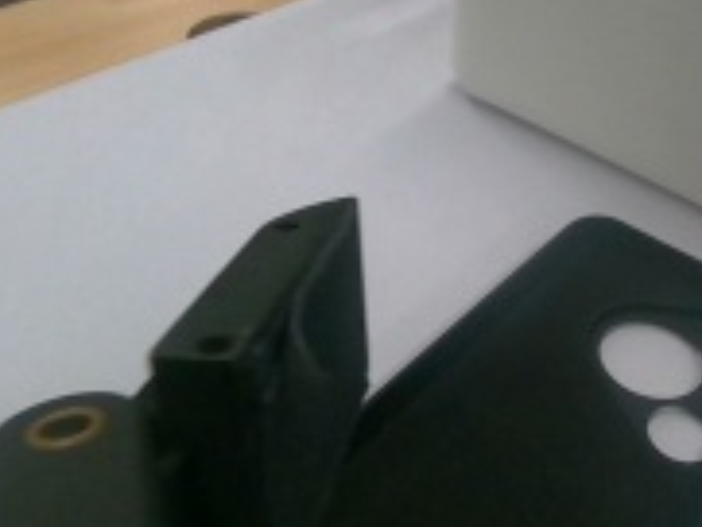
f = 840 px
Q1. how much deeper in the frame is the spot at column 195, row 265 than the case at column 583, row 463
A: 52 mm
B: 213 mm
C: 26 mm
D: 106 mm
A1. A

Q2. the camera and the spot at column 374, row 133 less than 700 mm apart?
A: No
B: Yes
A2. B

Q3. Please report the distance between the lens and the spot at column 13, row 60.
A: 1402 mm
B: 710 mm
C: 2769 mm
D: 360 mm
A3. D

